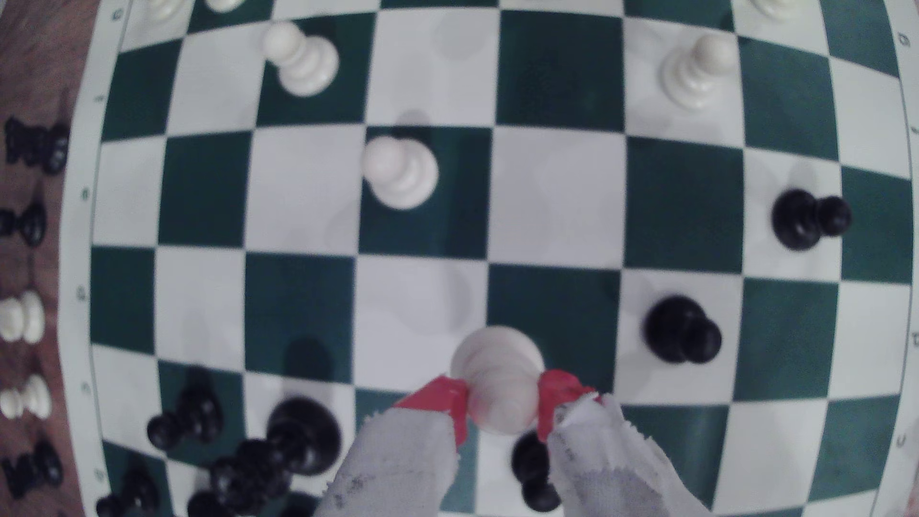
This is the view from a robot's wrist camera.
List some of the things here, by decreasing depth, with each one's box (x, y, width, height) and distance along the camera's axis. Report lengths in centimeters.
black chess pawn: [0, 202, 47, 46], 16.8 cm
white chess pawn: [0, 291, 45, 53], 16.6 cm
black chess piece: [147, 386, 76, 64], 16.1 cm
green and white chessboard: [60, 0, 859, 517], 15.8 cm
black chess piece: [4, 117, 66, 58], 15.4 cm
black chess piece: [210, 398, 131, 117], 15.2 cm
black chess piece: [511, 432, 50, 81], 14.9 cm
black chess pawn: [643, 296, 79, 68], 14.9 cm
black chess piece: [772, 189, 80, 62], 14.6 cm

